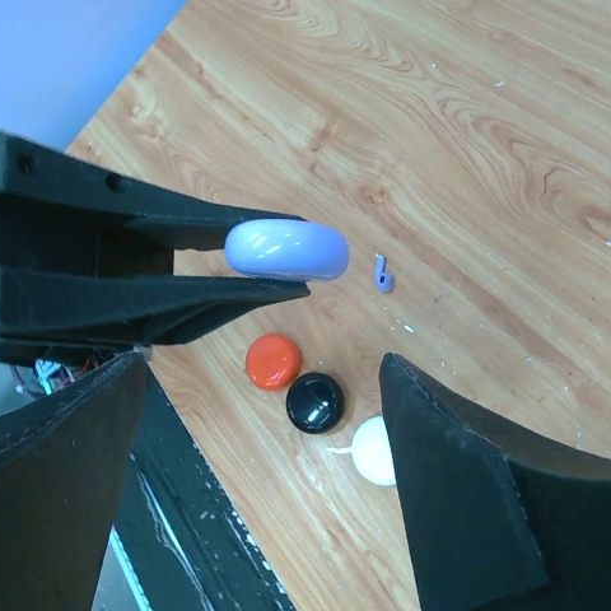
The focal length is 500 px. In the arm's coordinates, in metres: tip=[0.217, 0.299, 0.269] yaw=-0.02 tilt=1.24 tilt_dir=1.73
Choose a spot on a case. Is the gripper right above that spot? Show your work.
Case: at (287, 248)
Spot straight below the gripper: (428, 429)
Gap right in the image ≈ 0.000 m
Gap up in the image ≈ 0.047 m
Image right, in the arm's axes = (cos(yaw), sin(yaw)) = (cos(-0.02), sin(-0.02)) = (1.000, -0.020)
Image up, in the arm's axes = (-sin(yaw), cos(yaw)) = (0.020, 1.000)
Move = gap right × image right + gap up × image up = 0.000 × (1.000, -0.020) + 0.047 × (0.020, 1.000) = (0.001, 0.047) m
Goal = tip + move = (0.217, 0.299) + (0.001, 0.047) = (0.218, 0.346) m
Length of the move = √(0.001² + 0.047²) = 0.047 m
Lined up (within 0.02 m)? 0.047 ≥ 0.02, so no
